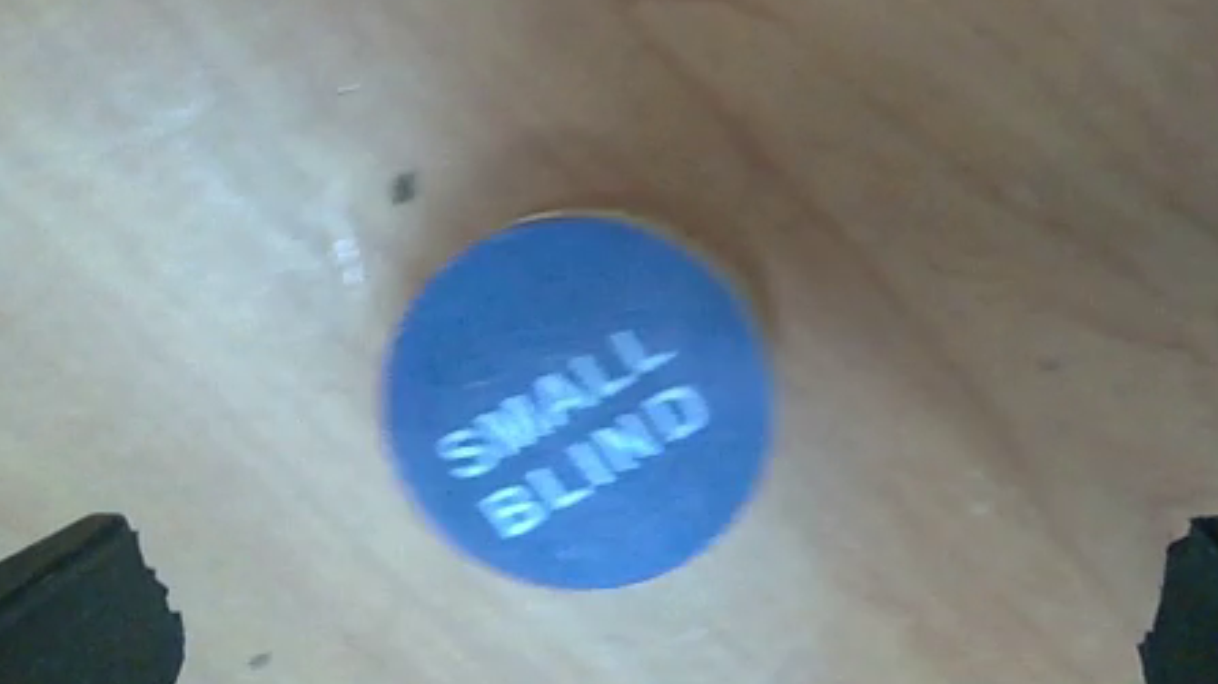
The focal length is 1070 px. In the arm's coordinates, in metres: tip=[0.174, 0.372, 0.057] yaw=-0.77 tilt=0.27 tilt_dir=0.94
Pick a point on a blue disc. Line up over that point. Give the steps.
Blue disc: pixel (579, 371)
Where the gripper would land: (668, 430)
Gap right in the picture ≈ -0.010 m
Gap up in the picture ≈ 0.008 m
Picture right, in the arm's axes = (cos(yaw), sin(yaw)) = (cos(-0.77), sin(-0.77)) = (0.718, -0.696)
Picture up, in the arm's axes = (-sin(yaw), cos(yaw)) = (0.696, 0.718)
Move = gap right × picture right + gap up × picture up = -0.010 × (0.718, -0.696) + 0.008 × (0.696, 0.718) = (-0.002, 0.013) m
Goal = tip + move = (0.174, 0.372) + (-0.002, 0.013) = (0.172, 0.385) m
Distance to move = √((-0.002)² + 0.013²) = 0.013 m
Lined up already (within 0.02 m)? 0.013 < 0.02, so yes
